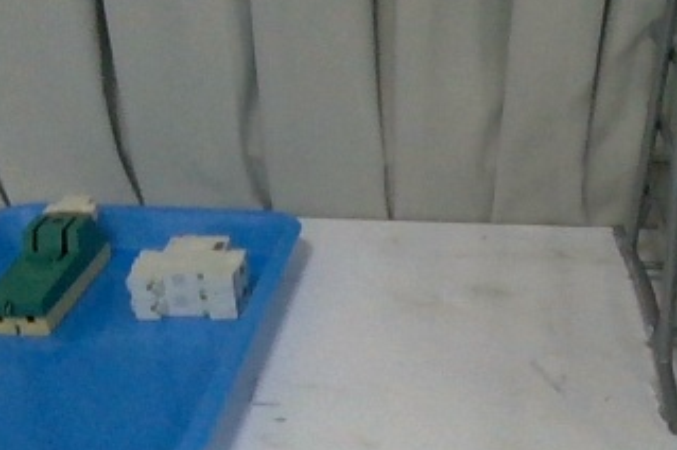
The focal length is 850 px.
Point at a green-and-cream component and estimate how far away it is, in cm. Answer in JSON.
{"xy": [47, 266], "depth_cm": 63.9}
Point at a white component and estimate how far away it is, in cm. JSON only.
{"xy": [189, 281], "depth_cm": 61.8}
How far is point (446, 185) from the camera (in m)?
0.74
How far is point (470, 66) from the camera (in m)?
0.68
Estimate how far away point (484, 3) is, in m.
0.65
